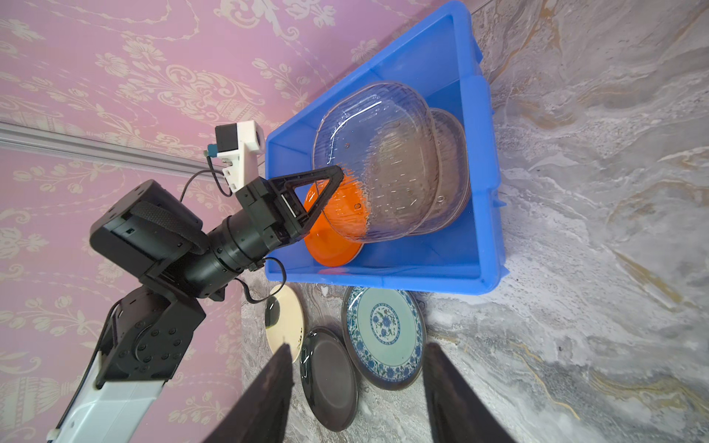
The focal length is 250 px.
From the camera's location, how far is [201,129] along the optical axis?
22.79 inches

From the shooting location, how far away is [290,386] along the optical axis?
3.76 inches

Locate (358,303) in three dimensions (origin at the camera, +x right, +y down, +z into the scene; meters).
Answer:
(0.006, 0.130, 0.403)

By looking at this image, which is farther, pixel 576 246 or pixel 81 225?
pixel 81 225

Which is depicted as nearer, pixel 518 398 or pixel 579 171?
pixel 579 171

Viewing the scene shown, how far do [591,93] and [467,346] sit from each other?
0.27 metres

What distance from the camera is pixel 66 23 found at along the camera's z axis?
12.63 inches

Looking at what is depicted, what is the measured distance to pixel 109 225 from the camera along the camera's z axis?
0.21 m

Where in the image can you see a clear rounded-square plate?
[375, 146]

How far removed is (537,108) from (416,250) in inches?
7.79

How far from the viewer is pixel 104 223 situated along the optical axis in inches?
8.16

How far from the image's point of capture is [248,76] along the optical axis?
433 mm

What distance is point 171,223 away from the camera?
0.23m

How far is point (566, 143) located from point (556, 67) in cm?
7.4

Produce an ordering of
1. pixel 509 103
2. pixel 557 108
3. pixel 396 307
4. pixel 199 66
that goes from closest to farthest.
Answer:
pixel 557 108, pixel 509 103, pixel 396 307, pixel 199 66

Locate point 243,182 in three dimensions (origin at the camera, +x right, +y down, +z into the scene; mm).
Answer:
(-124, -36, 278)

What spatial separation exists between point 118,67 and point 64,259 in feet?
1.40

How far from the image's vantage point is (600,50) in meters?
0.23
